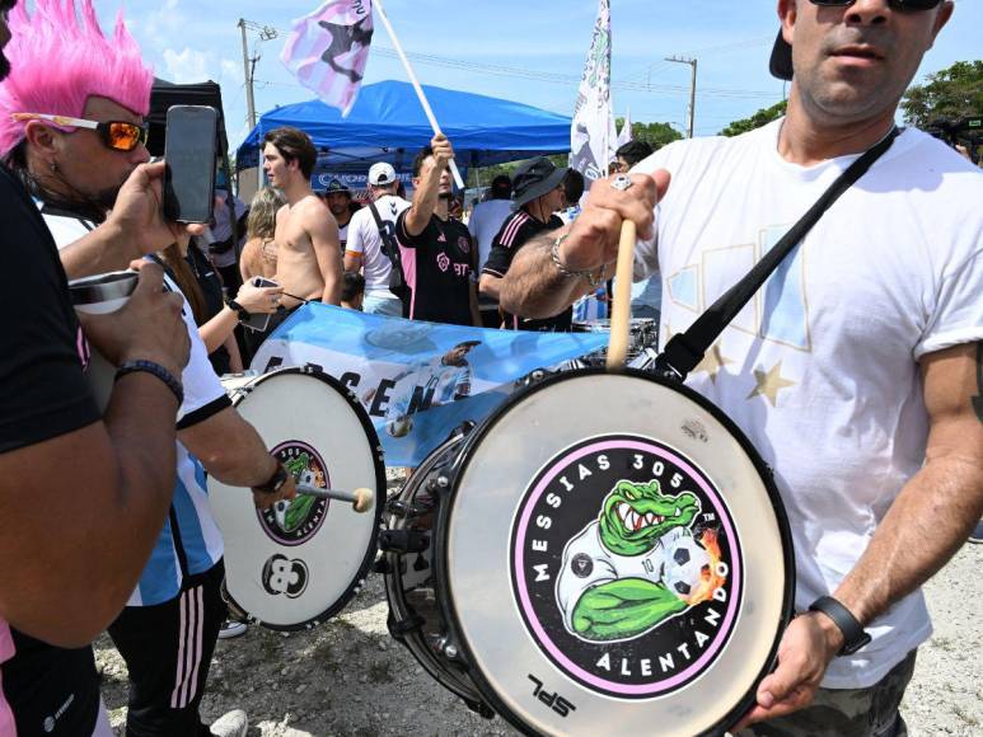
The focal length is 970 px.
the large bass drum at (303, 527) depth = 1.6 m.
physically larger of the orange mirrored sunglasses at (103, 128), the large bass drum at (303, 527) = The large bass drum.
